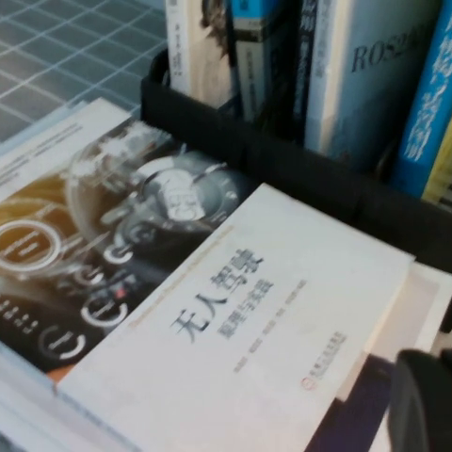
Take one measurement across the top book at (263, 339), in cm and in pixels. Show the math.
True span ≈ 10.8 cm
Endpoints: (186, 260), (329, 406)
Span in the image = sqrt((329 - 186)^2 + (406 - 260)^2) = 204 px
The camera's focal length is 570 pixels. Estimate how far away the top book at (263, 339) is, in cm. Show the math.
Depth = focal length * true span / span in the image = 570 * 10.8 / 204 = 30.2 cm
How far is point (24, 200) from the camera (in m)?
0.338
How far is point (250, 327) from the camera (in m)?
0.295
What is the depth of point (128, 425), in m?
0.249
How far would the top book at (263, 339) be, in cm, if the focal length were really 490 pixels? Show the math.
Depth = focal length * true span / span in the image = 490 * 10.8 / 204 = 25.9 cm
